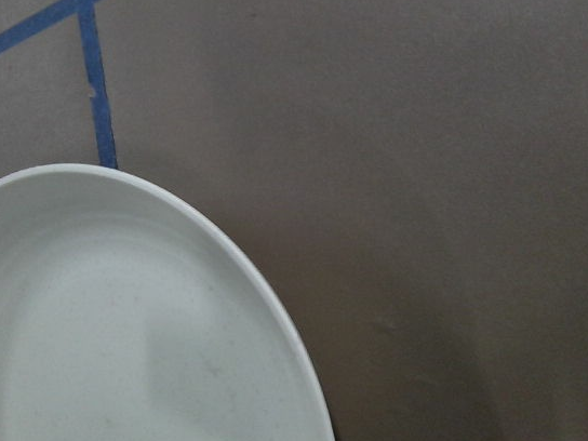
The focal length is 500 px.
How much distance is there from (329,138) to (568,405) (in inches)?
4.41

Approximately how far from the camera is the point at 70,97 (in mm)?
229

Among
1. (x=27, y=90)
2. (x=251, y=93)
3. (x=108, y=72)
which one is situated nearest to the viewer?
(x=251, y=93)

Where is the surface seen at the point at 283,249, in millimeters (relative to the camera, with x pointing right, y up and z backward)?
(-4, -11, -184)

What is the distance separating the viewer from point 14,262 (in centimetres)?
21.6

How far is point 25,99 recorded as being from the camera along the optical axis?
0.240m

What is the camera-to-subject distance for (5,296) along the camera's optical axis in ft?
0.730

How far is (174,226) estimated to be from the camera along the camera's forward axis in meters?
0.183

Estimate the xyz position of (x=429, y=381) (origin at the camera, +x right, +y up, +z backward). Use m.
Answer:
(0.044, -0.052, -0.163)

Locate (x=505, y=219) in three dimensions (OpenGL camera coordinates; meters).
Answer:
(0.065, 0.000, -0.155)

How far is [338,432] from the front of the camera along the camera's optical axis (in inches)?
6.85

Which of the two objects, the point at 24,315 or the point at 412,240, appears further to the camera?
the point at 24,315

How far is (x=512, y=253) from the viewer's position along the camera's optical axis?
154 millimetres

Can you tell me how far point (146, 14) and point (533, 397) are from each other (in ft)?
0.671

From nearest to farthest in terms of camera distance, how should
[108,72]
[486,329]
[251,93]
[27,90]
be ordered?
1. [486,329]
2. [251,93]
3. [108,72]
4. [27,90]

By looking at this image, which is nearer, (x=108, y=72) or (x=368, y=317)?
(x=368, y=317)

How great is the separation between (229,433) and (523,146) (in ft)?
0.463

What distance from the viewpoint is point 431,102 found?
16.5cm

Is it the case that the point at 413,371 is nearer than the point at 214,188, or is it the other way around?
the point at 413,371

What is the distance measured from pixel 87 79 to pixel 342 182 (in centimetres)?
13.1

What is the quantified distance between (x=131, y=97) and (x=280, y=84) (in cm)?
7.1

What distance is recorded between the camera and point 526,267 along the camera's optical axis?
0.500 ft

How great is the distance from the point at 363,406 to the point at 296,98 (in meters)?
0.111
